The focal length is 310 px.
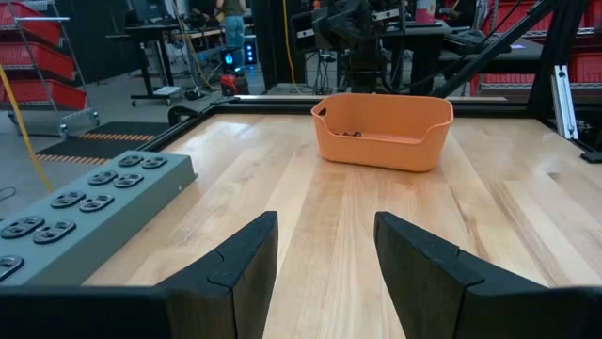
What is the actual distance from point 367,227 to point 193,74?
4.20 meters

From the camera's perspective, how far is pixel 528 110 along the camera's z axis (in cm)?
61.9

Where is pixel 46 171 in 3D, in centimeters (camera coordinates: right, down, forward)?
(-199.7, -0.5, 233.9)

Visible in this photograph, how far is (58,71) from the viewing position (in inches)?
117.08

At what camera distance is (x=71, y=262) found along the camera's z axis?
276mm

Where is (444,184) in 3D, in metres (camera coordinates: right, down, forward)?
(0.192, 0.016, 0.412)

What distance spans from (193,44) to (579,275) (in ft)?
15.60

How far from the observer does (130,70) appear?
4.67m

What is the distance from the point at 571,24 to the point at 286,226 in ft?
2.01

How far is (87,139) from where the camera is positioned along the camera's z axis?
2.93 m

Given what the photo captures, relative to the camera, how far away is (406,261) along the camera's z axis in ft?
0.27

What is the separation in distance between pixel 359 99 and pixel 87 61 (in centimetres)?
467.6

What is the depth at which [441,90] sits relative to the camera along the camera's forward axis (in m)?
0.63

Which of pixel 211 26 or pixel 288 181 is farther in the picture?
pixel 211 26

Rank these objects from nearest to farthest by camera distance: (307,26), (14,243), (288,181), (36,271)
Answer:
(36,271)
(14,243)
(288,181)
(307,26)

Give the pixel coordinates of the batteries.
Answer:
[350, 134]

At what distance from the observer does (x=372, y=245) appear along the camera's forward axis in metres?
0.31

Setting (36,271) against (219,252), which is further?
(36,271)
